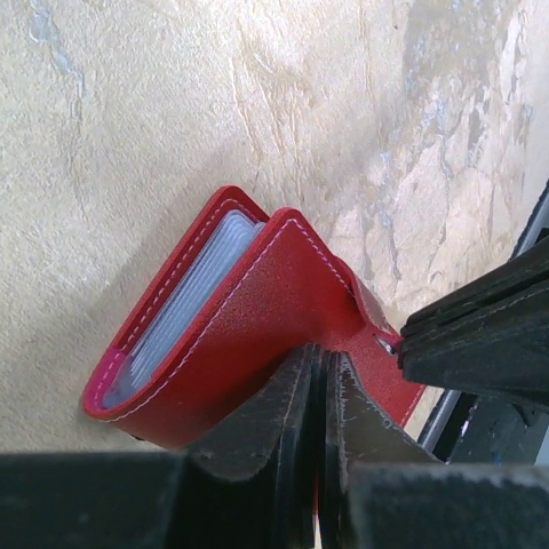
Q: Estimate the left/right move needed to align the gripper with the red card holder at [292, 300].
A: Left by 0.9 cm
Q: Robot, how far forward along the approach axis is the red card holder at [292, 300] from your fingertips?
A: 1.0 cm
